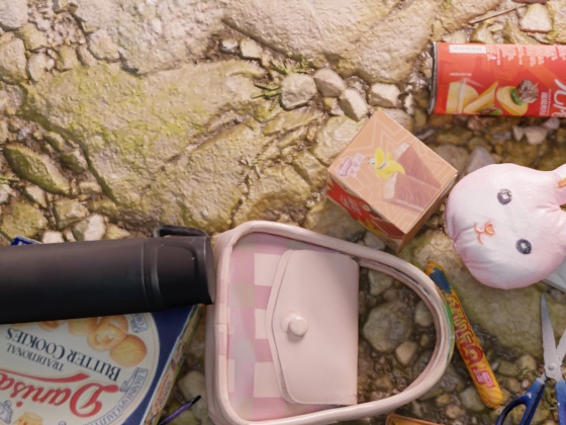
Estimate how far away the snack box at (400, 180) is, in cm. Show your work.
Edge pixels: (345, 146), (431, 214)
Actual size ≈ 10.4 cm
Size in the image = sqrt((431 - 345)^2 + (214 - 146)^2) = 110 px
Focal length ≈ 930 px
Distance = focal length * actual size / size in the image = 930 * 10.4 / 110 = 87.9 cm
